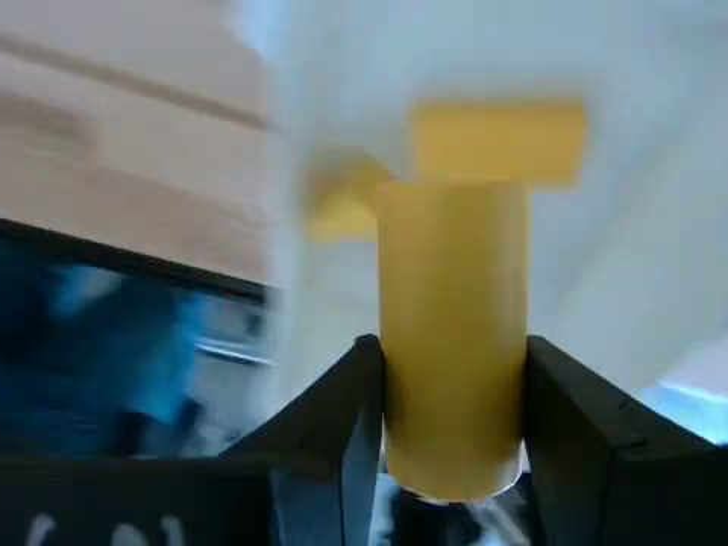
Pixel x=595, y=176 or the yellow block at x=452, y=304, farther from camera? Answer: pixel x=595, y=176
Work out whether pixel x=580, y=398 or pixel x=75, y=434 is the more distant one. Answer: Pixel x=75, y=434 is farther.
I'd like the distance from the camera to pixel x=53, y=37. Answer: 18.9 cm.
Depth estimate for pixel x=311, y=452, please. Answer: About 6.0 cm from the camera.
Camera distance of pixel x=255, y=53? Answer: I'd estimate 18.2 cm.
